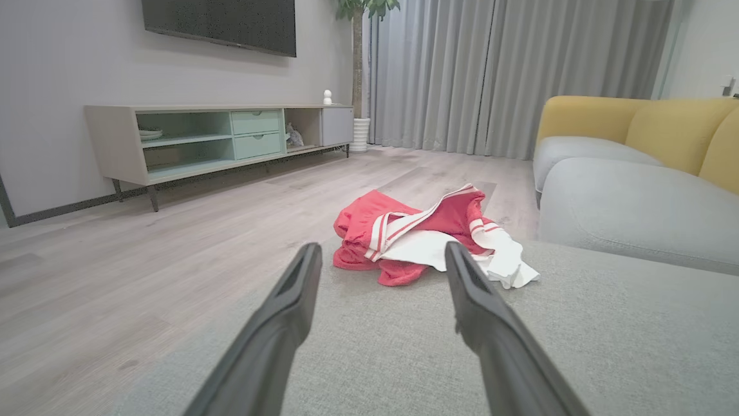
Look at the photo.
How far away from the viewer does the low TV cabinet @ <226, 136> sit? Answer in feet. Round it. 6ft
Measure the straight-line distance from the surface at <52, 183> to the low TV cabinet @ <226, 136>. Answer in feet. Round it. 3ft
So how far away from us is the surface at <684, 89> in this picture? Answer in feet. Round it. 7ft
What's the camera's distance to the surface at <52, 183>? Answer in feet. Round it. 5ft
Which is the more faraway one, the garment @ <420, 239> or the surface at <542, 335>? the garment @ <420, 239>
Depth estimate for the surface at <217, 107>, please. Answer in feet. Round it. 6ft
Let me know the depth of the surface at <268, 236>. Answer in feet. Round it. 4ft
